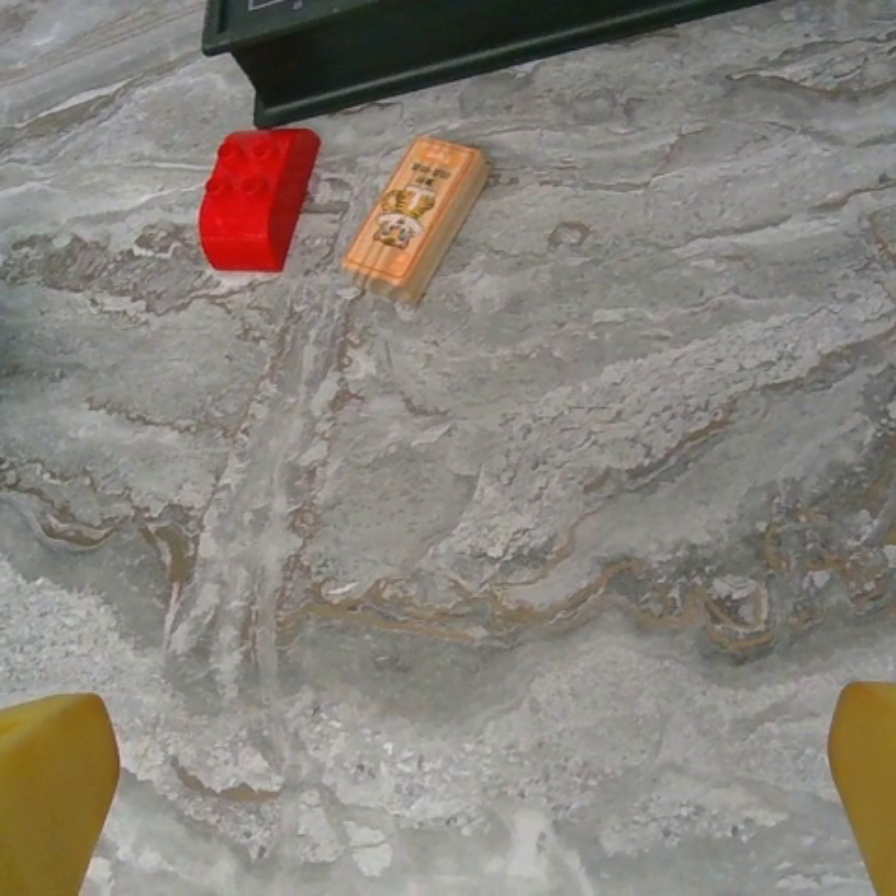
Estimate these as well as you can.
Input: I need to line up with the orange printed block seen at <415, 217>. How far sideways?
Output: left by 1.8 centimeters
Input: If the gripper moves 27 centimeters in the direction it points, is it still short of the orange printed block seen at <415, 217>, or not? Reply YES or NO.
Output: NO
